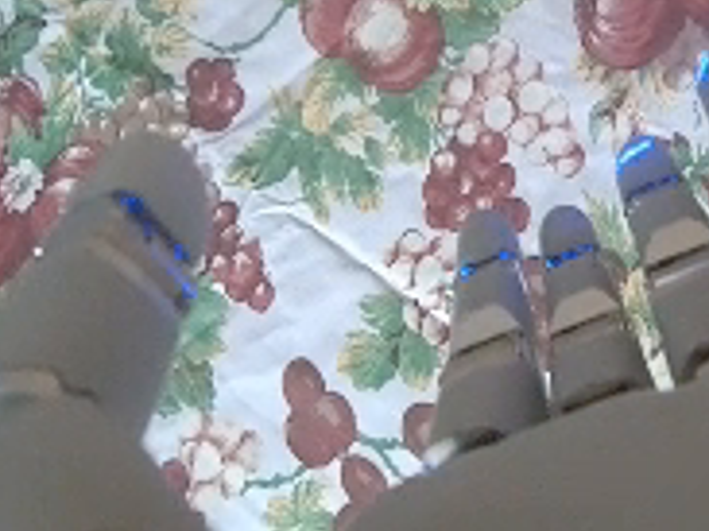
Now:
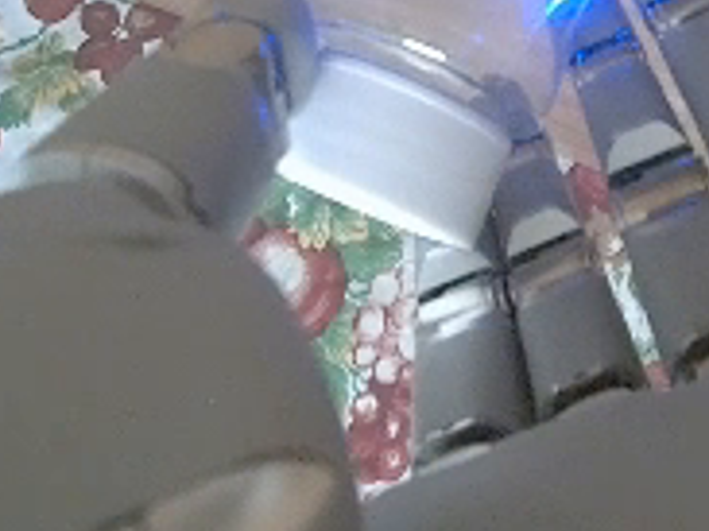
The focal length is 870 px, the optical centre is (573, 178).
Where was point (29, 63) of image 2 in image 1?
out of view
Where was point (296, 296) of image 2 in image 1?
[389, 53]
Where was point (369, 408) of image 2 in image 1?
[447, 164]
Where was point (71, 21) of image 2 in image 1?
out of view
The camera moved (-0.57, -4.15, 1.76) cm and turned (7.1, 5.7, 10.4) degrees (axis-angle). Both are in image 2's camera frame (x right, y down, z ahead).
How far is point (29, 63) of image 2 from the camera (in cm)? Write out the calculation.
In image 1: out of view, so can't triangulate
Depth ~ 53.3 cm
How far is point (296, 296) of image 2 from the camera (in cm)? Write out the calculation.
In image 1: (389, 53)
Lens distortion: small, but non-square pixels can throw off triangulation
Depth ~ 47.8 cm
